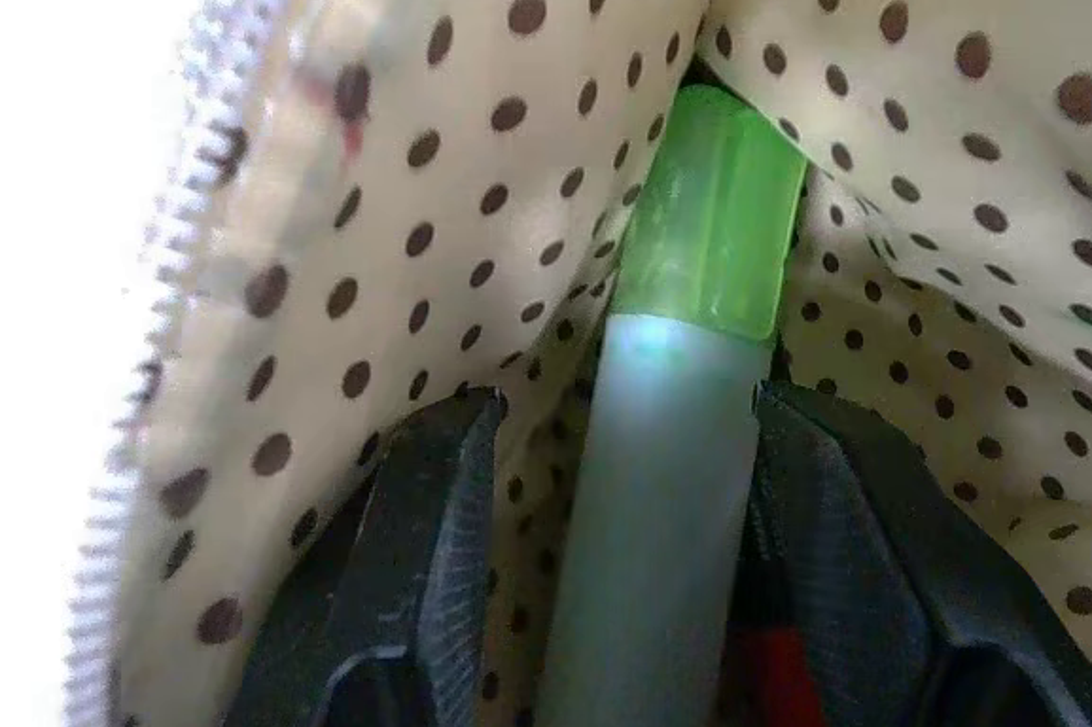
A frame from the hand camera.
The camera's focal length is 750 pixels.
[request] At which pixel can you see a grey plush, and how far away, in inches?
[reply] Not in view.
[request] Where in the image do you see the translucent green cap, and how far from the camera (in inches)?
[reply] (712, 216), 4.5 inches
